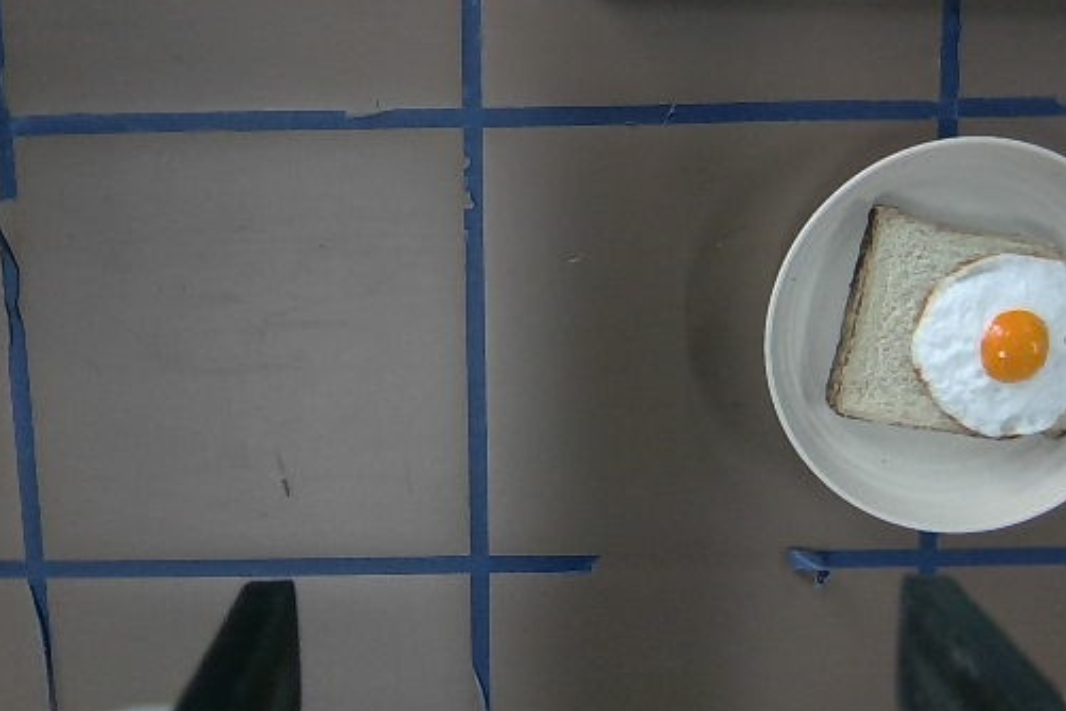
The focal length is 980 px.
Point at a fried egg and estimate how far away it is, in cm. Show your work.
Pixel: (1009, 326)
Edges: (994, 437), (1019, 256)
Span in the image = √((1019 - 994)² + (437 - 256)²) = 183 px
Physical span ≈ 9.2 cm
Distance from the camera = focal length · physical span / span in the image = 980 · 9.2 / 183 = 49.3 cm
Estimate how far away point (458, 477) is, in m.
0.53
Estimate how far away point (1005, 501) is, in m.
0.51
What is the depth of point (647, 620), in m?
0.54
